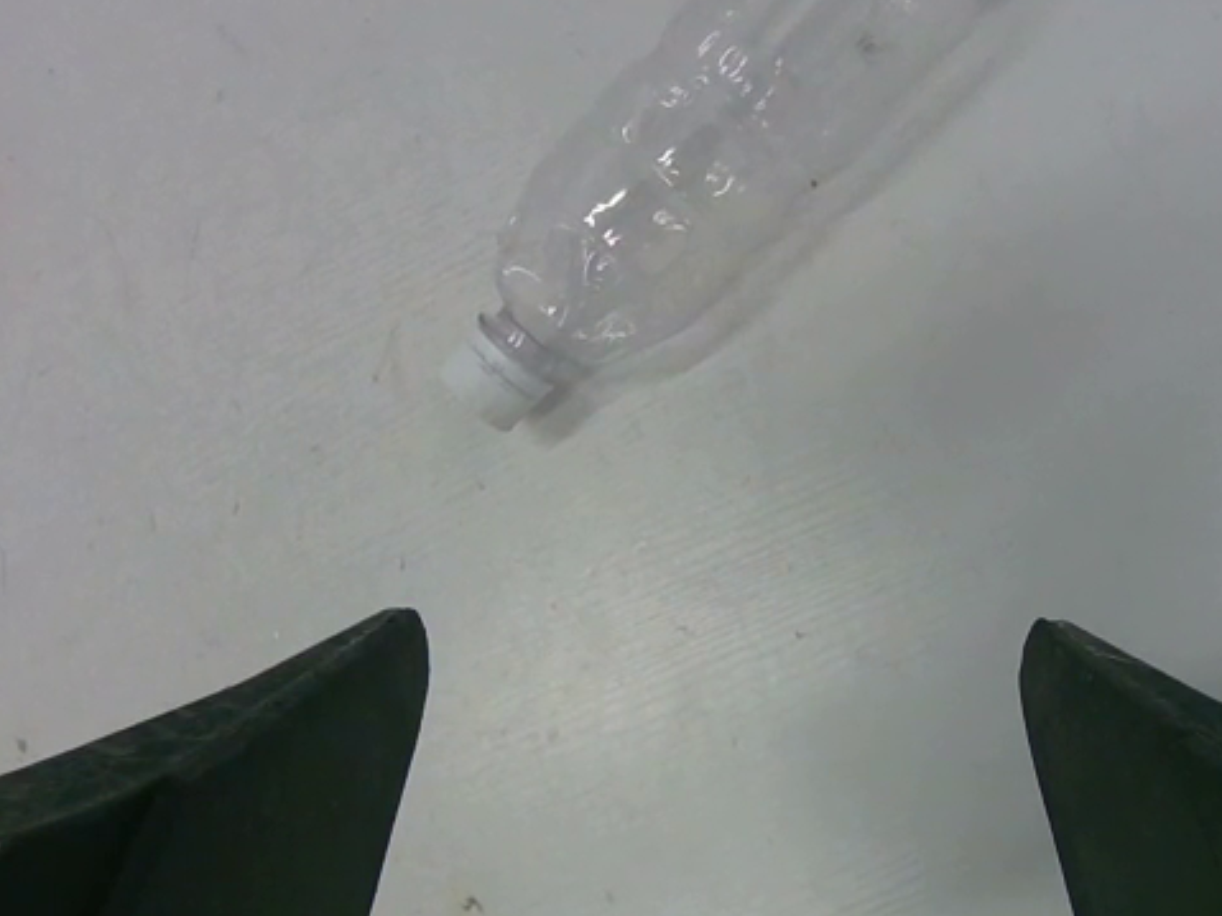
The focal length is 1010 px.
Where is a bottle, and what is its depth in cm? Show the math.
Position in the image: (784, 67)
Edges: (631, 66), (792, 212)
Apparent size = sqrt((792 - 631)^2 + (212 - 66)^2) = 217 px
Physical size: about 7.0 cm
Depth = focal length * physical size / apparent size = 1010 * 7.0 / 217 = 32.6 cm
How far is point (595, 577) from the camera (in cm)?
32.7
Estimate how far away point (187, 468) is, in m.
0.366
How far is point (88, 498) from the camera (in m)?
0.373
